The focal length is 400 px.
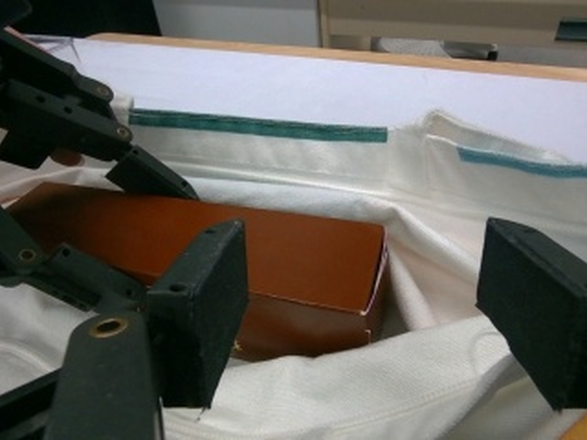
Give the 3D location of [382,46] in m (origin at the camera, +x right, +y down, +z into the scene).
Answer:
(0.405, -0.783, 1.766)

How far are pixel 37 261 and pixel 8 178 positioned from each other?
5.06 inches

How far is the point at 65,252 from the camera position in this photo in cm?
15.7

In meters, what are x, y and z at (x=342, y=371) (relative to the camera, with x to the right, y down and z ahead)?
(0.018, 0.054, 0.140)

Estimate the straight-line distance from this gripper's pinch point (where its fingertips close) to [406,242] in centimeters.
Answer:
6.8

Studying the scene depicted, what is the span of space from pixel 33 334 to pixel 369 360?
158mm

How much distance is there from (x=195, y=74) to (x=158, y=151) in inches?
10.93

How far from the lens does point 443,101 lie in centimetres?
36.0

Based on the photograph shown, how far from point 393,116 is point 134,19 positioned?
1527mm

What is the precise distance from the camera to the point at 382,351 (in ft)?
0.449

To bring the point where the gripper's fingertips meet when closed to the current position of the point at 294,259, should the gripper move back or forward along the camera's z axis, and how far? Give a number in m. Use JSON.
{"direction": "forward", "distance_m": 0.049}

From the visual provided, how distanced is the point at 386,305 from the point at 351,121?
0.707ft

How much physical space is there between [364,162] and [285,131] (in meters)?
0.046

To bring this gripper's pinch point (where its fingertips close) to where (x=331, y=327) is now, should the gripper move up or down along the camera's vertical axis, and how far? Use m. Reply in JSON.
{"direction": "down", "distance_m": 0.033}

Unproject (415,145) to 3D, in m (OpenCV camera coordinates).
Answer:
(0.053, -0.032, 0.169)

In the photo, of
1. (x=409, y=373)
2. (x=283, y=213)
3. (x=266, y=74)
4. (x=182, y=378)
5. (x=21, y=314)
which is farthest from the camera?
(x=266, y=74)

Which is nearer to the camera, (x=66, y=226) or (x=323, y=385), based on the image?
(x=323, y=385)

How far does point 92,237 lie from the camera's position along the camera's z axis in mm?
188

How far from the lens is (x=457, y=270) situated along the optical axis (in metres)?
0.159

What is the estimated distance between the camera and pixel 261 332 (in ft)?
0.528

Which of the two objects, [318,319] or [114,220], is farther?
[114,220]

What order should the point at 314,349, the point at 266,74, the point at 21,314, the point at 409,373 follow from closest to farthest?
the point at 409,373, the point at 314,349, the point at 21,314, the point at 266,74

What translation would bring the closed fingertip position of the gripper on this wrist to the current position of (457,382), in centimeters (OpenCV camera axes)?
(3.2, 4.4, 0.8)

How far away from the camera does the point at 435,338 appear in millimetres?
131

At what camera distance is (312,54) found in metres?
0.545

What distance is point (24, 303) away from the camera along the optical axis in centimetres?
20.4
